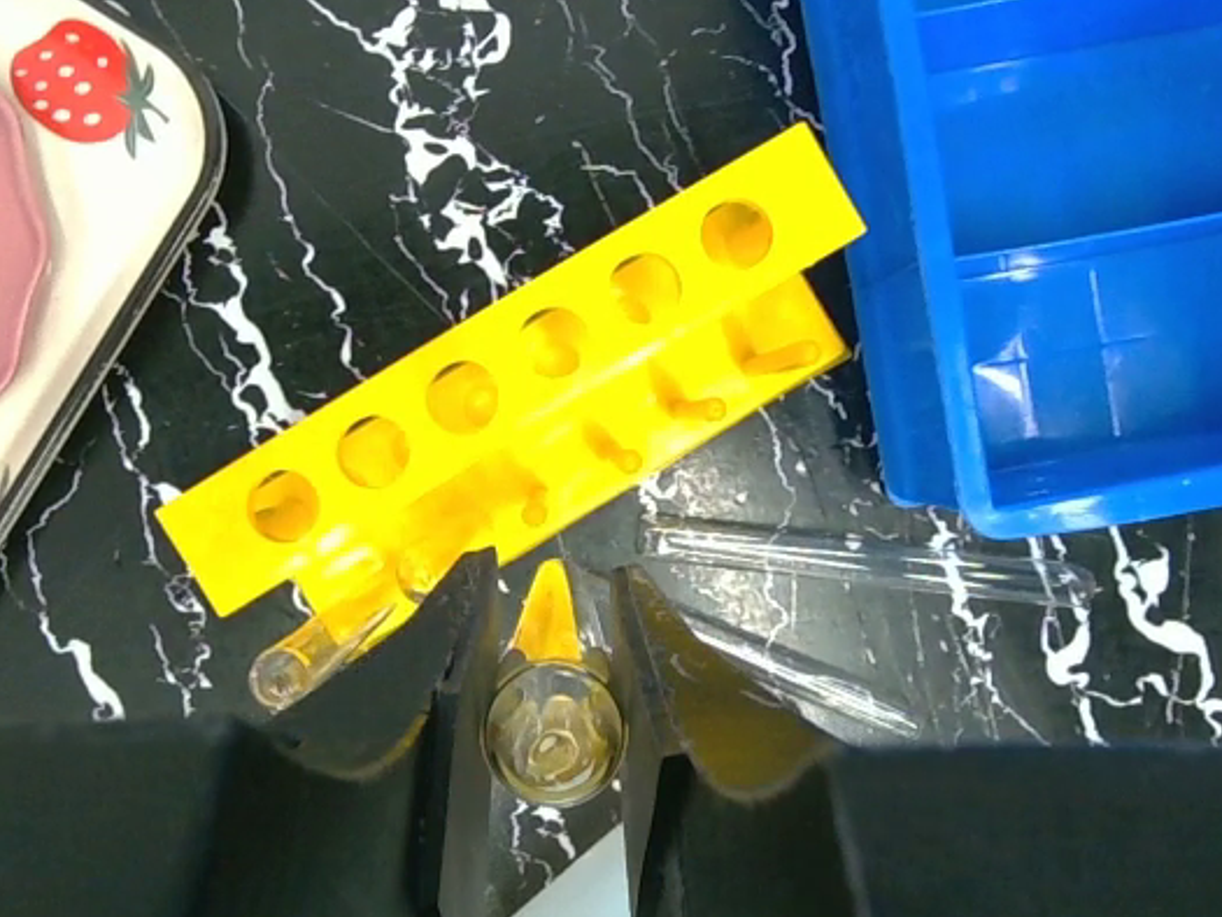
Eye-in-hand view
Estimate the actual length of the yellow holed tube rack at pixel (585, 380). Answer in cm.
22.6 centimetres
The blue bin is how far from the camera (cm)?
35.6 centimetres
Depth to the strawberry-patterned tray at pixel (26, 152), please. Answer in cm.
34.0 centimetres
